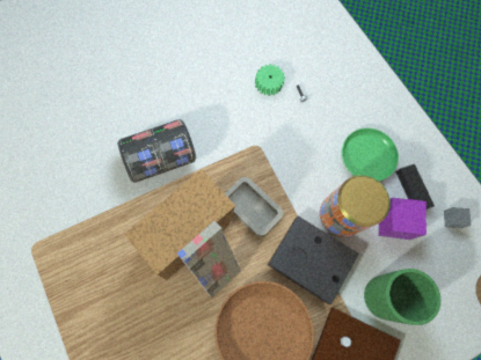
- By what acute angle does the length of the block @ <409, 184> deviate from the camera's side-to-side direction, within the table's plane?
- 71 degrees.
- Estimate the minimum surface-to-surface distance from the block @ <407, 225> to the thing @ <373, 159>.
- 4 cm.
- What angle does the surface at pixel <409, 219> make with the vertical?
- 90 degrees.
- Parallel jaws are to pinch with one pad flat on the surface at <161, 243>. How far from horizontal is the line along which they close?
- 90 degrees.
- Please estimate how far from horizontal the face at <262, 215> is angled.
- 0 degrees.
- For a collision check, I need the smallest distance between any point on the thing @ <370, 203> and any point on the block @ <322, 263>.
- 1 cm.
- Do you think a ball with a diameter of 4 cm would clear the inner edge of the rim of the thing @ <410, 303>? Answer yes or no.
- Yes.
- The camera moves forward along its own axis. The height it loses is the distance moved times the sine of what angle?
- 74 degrees.
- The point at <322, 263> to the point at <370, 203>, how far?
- 12 cm.
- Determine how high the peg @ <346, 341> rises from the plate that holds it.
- 1 cm.
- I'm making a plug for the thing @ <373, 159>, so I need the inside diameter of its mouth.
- 9 cm.
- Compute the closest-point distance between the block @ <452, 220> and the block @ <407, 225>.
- 6 cm.
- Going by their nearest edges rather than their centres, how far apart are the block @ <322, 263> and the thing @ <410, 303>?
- 4 cm.
